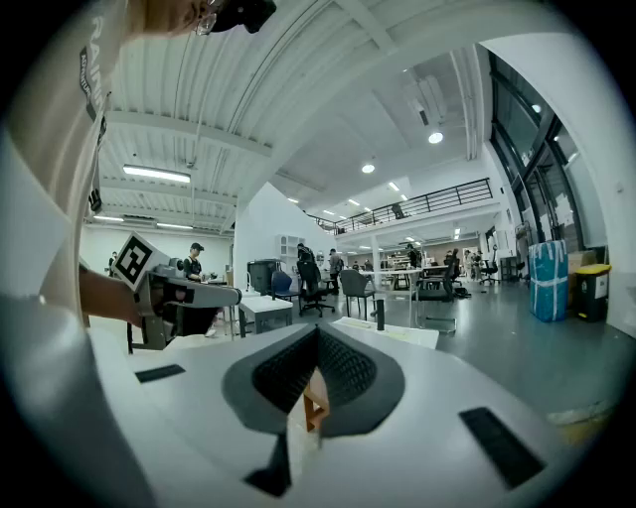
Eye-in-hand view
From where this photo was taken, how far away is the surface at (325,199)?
about 8880 millimeters

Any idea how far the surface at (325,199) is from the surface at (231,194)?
about 6525 millimeters

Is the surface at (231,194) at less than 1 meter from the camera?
no

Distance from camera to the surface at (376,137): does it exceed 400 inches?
no

